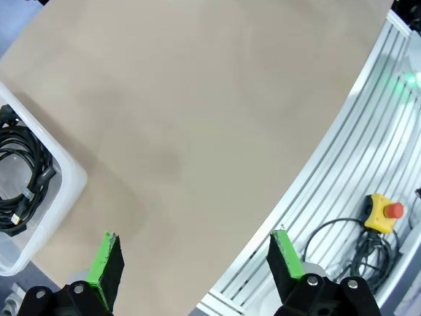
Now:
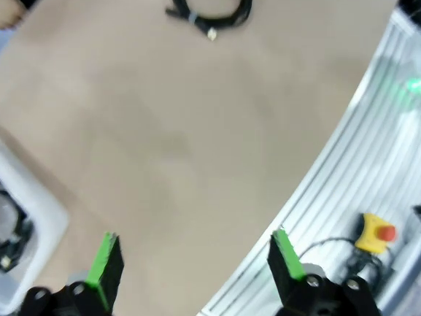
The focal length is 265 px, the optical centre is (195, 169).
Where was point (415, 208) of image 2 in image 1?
[420, 191]
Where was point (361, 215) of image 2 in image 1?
[369, 197]
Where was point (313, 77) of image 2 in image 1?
[321, 57]
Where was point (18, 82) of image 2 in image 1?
[44, 50]
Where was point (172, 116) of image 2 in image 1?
[195, 82]
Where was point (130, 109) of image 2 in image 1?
[155, 75]
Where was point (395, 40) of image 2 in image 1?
[393, 38]
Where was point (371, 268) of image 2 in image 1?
[380, 250]
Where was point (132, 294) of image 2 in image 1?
[147, 262]
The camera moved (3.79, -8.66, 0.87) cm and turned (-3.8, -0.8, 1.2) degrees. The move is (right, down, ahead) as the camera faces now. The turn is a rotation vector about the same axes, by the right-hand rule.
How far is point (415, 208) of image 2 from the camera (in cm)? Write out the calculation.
In image 1: (420, 191)
Lens distortion: too large to triangulate
Depth by eye ~ 49.4 cm
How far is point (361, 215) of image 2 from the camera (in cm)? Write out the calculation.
In image 1: (369, 197)
Lens distortion: too large to triangulate
Depth by eye ~ 54.8 cm
